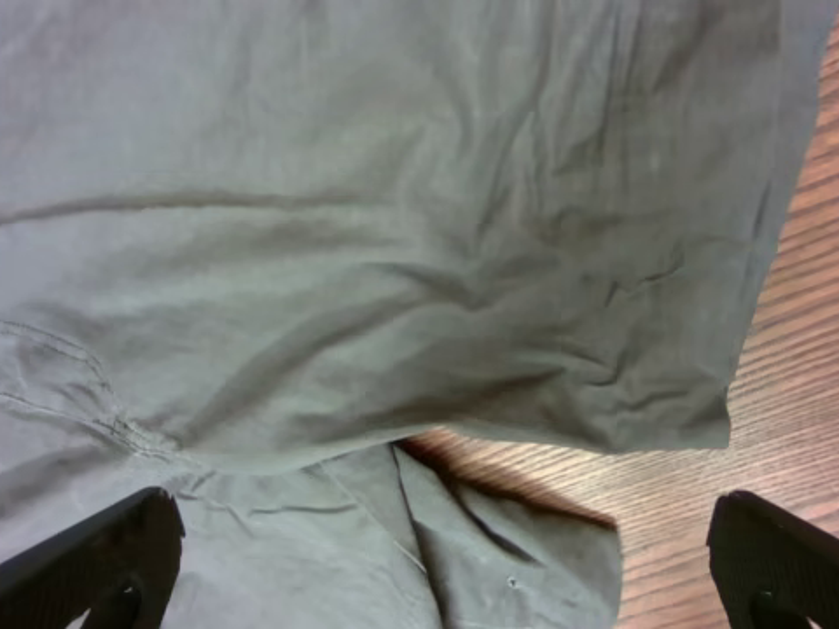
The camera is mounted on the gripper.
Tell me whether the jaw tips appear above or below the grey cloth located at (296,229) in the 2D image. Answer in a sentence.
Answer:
The jaw tips appear below the grey cloth located at (296,229) in the 2D image.
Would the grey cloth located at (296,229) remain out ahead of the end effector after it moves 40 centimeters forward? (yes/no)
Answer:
no
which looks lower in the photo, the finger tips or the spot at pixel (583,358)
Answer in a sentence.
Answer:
The finger tips are lower in the photo.
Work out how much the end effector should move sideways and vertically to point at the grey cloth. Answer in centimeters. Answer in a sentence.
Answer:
In the wrist camera view, aligning the jaws with the grey cloth takes a move of 6.6 centimeters to the left and 0.1 centimeters up.
